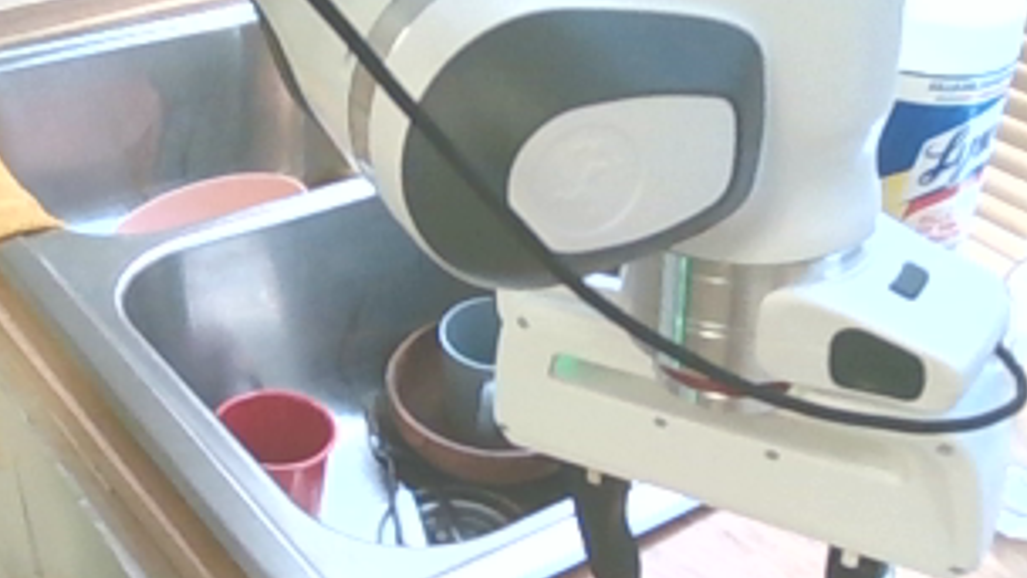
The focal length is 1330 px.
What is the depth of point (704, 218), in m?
0.394
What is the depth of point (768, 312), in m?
0.437
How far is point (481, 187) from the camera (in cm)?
36.9
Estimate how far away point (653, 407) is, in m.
0.514
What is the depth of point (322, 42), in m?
0.436
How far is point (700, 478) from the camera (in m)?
0.518
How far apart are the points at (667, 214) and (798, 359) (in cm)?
9.0
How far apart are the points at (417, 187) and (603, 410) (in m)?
0.182
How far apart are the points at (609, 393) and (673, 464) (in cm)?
3.7
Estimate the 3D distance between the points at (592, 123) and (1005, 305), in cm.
17.9
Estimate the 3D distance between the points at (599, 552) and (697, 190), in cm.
23.4
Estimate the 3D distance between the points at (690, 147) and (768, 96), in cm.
3.1
